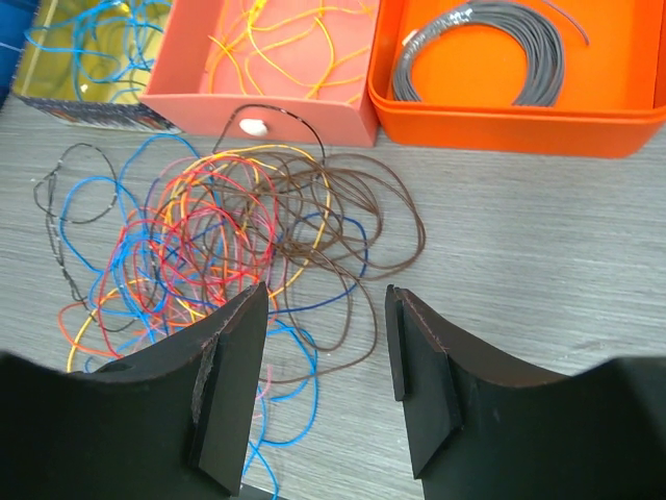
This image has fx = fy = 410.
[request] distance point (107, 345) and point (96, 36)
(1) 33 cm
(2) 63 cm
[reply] 1
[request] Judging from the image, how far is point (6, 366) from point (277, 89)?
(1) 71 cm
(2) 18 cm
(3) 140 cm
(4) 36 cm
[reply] 4
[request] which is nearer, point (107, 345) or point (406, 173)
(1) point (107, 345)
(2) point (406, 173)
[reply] 2
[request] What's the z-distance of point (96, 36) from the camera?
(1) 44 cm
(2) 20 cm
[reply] 1
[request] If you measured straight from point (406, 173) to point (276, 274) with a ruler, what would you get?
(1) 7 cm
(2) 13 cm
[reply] 2
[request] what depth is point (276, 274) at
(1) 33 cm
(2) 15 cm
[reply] 1
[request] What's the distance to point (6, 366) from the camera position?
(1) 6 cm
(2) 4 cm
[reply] 2
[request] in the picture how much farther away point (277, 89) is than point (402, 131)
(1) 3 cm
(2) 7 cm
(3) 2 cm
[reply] 2
